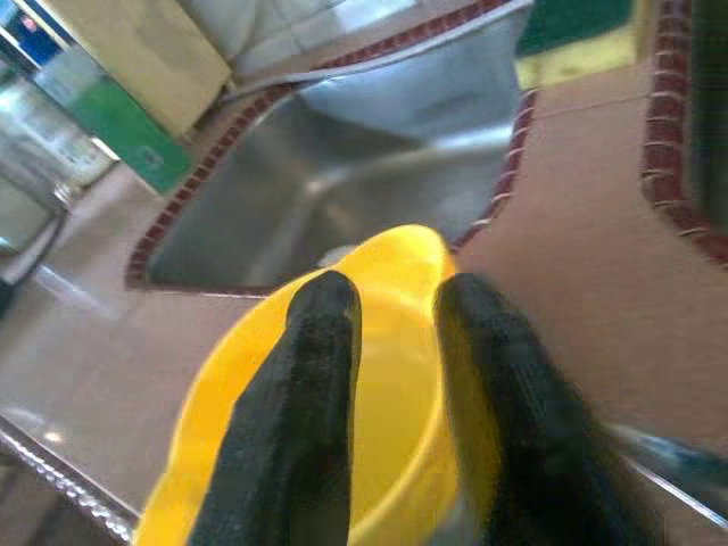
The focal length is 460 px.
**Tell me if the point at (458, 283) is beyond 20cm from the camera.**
no

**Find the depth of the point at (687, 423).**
14.1cm

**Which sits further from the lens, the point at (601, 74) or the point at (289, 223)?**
the point at (289, 223)

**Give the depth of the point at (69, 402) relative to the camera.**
35.9cm

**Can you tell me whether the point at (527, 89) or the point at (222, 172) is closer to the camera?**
the point at (527, 89)

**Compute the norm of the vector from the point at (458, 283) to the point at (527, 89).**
24.9cm

